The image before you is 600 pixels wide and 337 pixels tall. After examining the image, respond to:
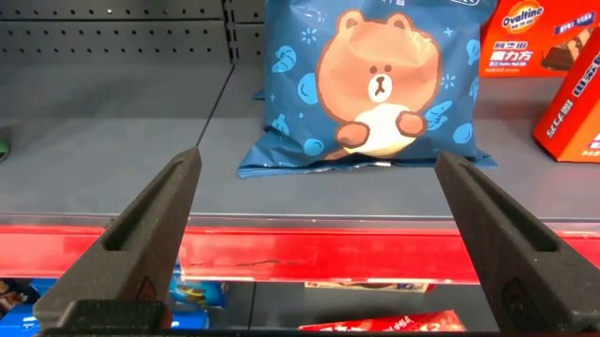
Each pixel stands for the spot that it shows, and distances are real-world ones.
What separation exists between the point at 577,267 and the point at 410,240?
0.143 meters

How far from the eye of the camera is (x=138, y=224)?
8.5cm

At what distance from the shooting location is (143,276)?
76 mm

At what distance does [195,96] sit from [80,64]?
232 millimetres

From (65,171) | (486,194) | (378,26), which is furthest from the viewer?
(65,171)

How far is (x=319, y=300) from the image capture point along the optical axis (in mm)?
616

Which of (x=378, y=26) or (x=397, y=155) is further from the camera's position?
(x=397, y=155)

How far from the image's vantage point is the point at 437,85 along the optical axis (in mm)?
213

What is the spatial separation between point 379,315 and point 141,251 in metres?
0.615

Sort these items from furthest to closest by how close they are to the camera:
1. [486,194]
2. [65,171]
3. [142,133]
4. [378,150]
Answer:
[142,133]
[65,171]
[378,150]
[486,194]

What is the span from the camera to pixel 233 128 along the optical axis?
0.313 meters

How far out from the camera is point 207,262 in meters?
0.223

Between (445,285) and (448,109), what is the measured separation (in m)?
0.542

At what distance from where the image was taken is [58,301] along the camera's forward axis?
2.46 inches

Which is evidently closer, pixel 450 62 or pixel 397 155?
pixel 450 62

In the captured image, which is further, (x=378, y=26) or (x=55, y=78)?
(x=55, y=78)

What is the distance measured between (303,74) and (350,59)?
0.033 m

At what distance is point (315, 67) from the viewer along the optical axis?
0.208 m

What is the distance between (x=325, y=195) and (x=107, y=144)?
21.7cm

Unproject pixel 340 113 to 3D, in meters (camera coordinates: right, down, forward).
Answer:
(0.029, -0.038, 0.215)

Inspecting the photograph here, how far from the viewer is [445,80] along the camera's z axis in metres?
0.214

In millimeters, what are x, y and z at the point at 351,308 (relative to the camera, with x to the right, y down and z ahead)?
(103, 280, 603)

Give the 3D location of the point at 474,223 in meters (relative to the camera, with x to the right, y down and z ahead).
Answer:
(0.056, 0.018, 0.097)
